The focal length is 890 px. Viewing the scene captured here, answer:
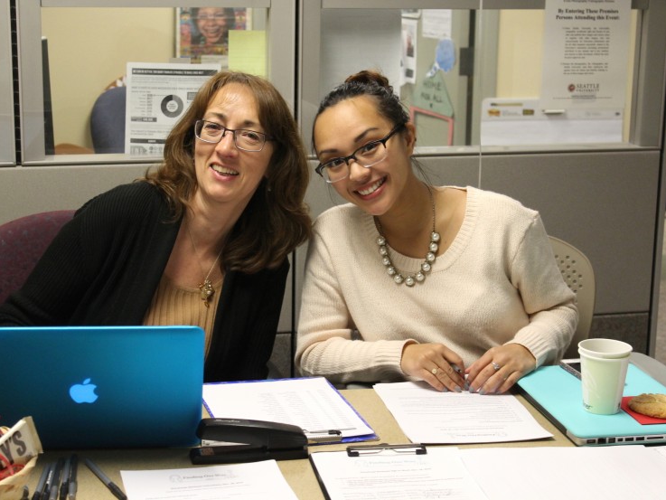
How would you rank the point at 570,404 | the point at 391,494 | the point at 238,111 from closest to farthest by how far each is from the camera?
the point at 391,494 < the point at 570,404 < the point at 238,111

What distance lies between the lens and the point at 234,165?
6.29 ft

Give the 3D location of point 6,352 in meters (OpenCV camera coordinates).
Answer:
(-0.48, 0.15, 1.31)

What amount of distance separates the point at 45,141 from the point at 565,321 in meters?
1.69

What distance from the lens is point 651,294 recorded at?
330 cm

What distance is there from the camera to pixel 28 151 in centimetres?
272

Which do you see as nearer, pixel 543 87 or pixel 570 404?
pixel 570 404

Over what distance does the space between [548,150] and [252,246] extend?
147cm

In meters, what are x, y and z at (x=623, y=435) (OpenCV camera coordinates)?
(0.49, 0.31, 1.52)

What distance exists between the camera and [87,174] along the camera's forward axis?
9.03 feet

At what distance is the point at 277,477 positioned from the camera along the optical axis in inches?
54.2

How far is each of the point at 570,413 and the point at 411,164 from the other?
0.75m

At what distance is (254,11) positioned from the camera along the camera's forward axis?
9.26 feet

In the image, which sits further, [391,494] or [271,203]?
[271,203]

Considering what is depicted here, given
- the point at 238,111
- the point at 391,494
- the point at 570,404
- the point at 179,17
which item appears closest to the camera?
the point at 391,494

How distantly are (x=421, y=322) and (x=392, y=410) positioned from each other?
13.4 inches

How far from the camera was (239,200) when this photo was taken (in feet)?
6.50

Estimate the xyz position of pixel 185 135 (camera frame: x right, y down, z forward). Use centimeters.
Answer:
(-34, -26, 203)

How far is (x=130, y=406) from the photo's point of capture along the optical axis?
139 centimetres

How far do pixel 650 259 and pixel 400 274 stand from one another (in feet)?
5.44

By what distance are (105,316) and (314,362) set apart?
1.51 feet

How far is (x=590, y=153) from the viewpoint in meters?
3.14

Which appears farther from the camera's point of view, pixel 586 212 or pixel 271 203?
pixel 586 212
